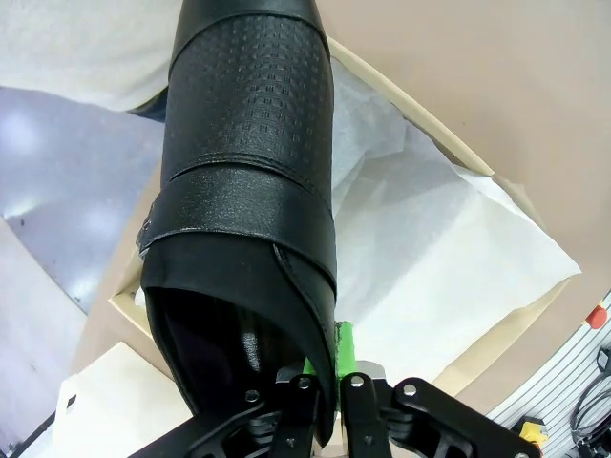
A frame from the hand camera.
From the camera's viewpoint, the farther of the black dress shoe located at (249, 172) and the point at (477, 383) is the point at (477, 383).
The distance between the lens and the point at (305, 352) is 98 mm.
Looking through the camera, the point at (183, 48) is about 116 mm away.
